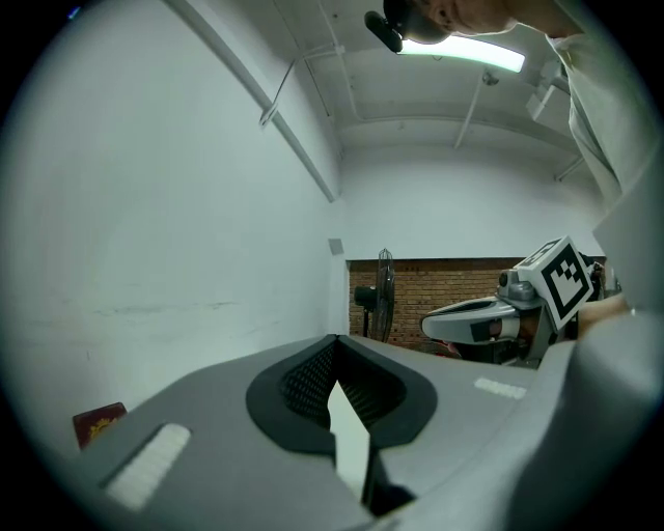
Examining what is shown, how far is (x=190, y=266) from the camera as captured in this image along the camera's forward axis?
1.326 ft

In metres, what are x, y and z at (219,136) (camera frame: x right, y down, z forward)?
(-0.463, -0.516, 0.441)

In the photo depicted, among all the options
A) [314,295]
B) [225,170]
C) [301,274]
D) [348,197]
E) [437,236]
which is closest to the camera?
[225,170]

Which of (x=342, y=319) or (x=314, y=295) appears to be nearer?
(x=314, y=295)

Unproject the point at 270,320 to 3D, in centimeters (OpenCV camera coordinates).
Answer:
(-34.7, 31.2, 79.0)

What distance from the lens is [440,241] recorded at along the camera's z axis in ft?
5.094

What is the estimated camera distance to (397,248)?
168.3 cm

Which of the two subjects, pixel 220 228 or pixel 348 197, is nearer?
pixel 220 228

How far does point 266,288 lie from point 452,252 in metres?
1.853

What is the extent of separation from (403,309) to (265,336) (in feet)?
5.178

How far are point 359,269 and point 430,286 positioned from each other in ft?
2.933

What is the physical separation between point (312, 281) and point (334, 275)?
0.530m

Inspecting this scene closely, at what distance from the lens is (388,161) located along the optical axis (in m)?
1.805

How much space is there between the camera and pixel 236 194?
0.576 m

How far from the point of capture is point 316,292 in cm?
142.1

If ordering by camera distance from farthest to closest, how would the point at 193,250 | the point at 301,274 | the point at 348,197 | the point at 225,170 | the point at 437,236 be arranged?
the point at 348,197, the point at 437,236, the point at 301,274, the point at 225,170, the point at 193,250

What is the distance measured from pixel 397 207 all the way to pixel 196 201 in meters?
1.839

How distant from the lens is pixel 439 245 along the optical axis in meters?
1.555

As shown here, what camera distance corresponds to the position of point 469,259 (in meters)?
1.558

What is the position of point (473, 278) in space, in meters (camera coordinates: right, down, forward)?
(1.702, 0.179, 1.538)

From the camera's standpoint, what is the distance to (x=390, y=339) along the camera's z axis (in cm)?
175.8

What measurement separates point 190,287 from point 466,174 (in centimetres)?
271.0

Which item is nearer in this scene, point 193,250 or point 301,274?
point 193,250
